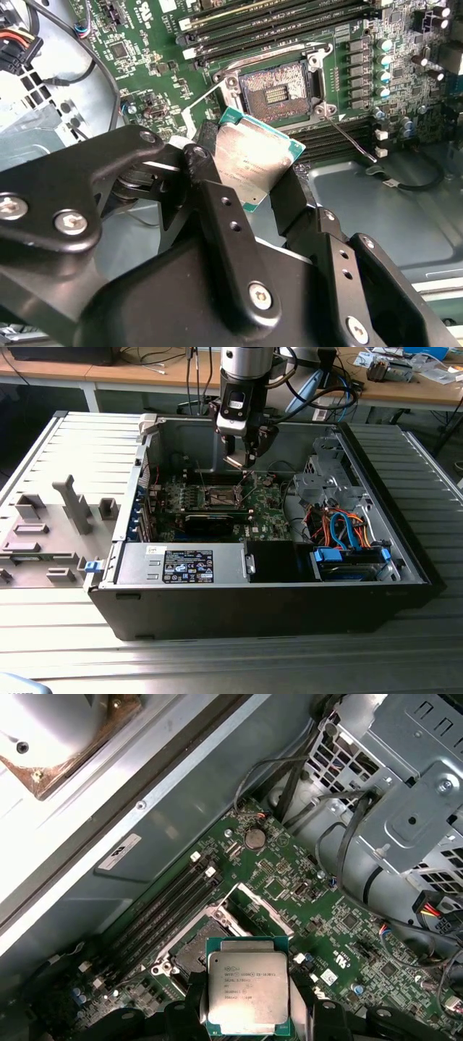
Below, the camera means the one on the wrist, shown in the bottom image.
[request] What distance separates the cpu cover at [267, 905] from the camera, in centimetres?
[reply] 28.1 centimetres.
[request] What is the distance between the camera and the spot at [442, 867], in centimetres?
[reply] 24.8 centimetres.
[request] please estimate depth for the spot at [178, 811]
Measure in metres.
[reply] 0.200 metres.
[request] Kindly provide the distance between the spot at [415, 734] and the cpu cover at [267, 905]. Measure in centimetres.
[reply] 18.3 centimetres.
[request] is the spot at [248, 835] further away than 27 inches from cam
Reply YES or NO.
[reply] NO.
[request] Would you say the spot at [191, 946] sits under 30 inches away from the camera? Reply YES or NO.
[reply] YES.
